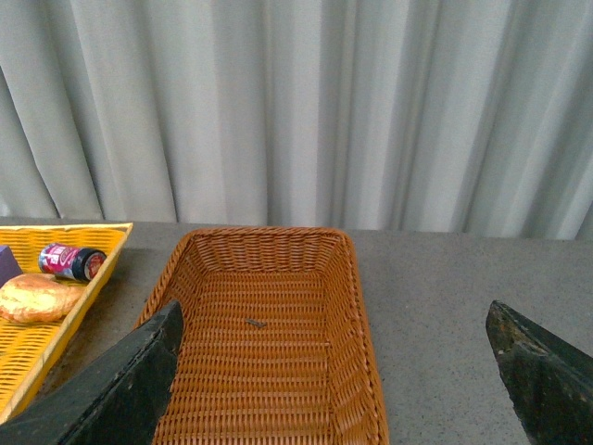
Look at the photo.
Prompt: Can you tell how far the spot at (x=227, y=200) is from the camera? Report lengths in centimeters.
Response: That's 66.1 centimeters.

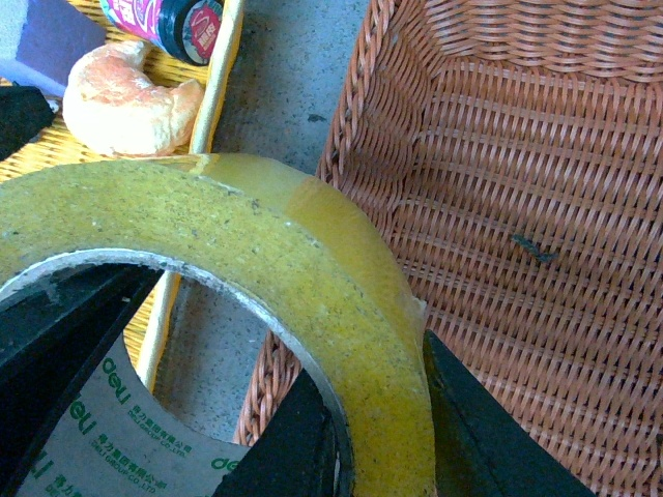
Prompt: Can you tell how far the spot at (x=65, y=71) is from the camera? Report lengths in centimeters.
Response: That's 26.4 centimeters.

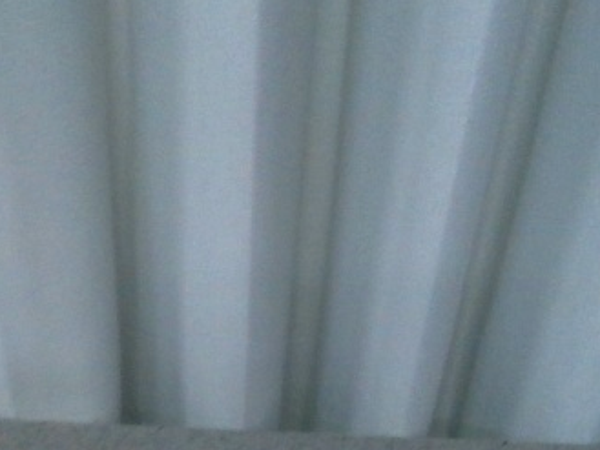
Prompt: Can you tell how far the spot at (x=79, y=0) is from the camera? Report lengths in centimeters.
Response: That's 38.8 centimeters.

